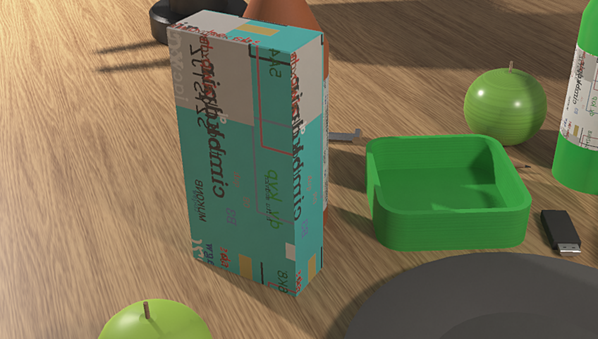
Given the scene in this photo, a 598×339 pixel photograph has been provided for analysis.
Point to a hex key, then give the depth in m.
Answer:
(346, 137), 0.646 m

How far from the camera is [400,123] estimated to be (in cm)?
68.2

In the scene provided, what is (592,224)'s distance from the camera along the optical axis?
53.4 cm

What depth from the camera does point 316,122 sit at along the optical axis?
428 mm

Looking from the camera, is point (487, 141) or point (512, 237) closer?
point (512, 237)

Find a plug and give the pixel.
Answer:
(560, 232)

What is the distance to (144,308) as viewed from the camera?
1.192 ft

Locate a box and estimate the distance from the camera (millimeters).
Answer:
(252, 145), 425 millimeters

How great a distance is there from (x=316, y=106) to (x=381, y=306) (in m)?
0.131

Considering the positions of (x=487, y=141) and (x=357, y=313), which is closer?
(x=357, y=313)

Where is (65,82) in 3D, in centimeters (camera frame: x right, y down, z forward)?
(-25.8, -9.6, 77.8)

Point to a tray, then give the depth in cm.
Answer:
[444, 186], 57.7 cm

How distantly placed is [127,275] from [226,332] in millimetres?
93

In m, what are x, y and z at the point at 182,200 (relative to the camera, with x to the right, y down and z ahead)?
(-0.095, 0.026, 0.571)

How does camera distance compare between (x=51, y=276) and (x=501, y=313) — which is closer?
(x=501, y=313)

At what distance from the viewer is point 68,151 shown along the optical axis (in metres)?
0.644

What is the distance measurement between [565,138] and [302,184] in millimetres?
255

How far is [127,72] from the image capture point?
0.799 metres

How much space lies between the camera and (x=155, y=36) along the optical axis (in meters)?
0.874

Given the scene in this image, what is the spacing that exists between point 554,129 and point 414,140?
0.165m

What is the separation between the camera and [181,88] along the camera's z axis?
1.424 feet
